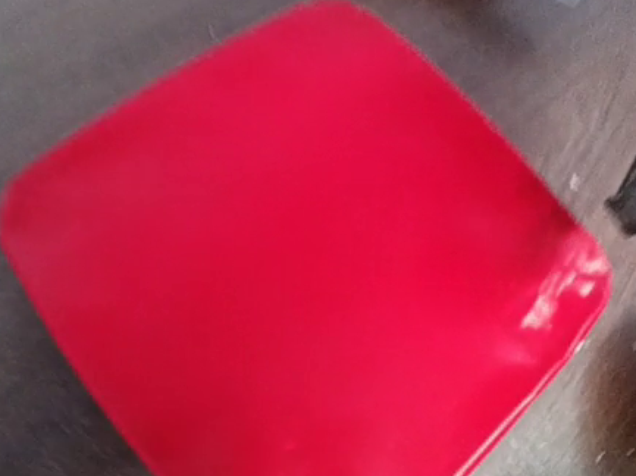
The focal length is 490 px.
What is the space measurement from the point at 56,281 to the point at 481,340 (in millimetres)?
147

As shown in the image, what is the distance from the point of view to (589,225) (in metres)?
0.267

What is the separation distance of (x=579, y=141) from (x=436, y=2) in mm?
137

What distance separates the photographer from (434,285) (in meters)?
0.168

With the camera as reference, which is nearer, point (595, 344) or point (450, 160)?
point (450, 160)

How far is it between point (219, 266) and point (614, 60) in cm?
35.8

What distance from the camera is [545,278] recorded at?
6.92 inches

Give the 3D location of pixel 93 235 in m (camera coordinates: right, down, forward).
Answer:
(-0.077, -0.002, 0.157)

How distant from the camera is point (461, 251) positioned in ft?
0.574

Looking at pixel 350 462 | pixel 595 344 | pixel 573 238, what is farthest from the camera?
pixel 595 344

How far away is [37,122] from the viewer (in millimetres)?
244

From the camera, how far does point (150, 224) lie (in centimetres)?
16.2

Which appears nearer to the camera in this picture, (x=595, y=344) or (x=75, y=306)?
(x=75, y=306)

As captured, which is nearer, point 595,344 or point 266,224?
point 266,224

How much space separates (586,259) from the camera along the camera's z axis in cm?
18.2

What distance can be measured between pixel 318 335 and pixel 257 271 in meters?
0.029

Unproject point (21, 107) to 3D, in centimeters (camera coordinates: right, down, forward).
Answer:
(-17.0, -8.0, 24.7)

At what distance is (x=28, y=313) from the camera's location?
20.4 cm

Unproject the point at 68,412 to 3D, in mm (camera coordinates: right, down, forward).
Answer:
(-111, 75, 190)

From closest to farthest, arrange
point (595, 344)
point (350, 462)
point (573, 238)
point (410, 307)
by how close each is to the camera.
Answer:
point (350, 462)
point (410, 307)
point (573, 238)
point (595, 344)

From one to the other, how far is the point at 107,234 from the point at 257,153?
0.198 feet

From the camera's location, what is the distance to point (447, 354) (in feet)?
0.523

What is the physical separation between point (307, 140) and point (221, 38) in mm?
140
